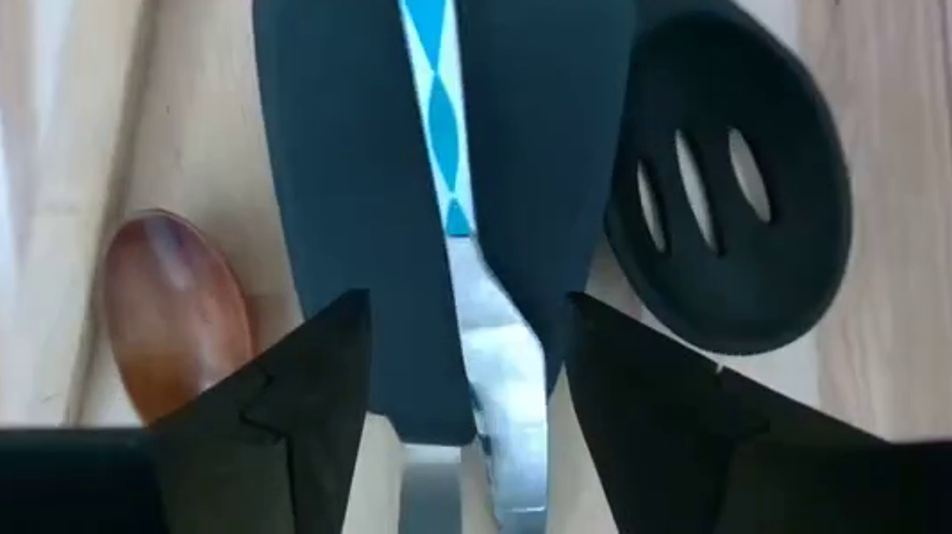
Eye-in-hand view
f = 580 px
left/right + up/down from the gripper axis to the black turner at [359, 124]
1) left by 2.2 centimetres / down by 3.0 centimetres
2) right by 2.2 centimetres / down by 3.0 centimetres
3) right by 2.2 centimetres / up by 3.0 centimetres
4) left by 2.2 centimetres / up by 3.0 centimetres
4
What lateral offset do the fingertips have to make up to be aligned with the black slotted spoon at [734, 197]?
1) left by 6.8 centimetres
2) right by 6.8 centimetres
2
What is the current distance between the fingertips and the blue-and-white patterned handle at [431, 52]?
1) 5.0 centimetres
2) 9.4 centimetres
1
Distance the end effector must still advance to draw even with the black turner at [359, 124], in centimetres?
2.5 centimetres
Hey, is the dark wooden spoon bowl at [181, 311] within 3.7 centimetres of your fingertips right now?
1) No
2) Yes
1
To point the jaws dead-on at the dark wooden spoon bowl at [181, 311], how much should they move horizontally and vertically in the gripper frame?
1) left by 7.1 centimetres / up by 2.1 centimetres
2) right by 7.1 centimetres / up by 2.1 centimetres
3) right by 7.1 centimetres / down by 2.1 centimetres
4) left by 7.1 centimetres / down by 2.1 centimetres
4
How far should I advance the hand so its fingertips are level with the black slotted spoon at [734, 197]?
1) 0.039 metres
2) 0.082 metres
1
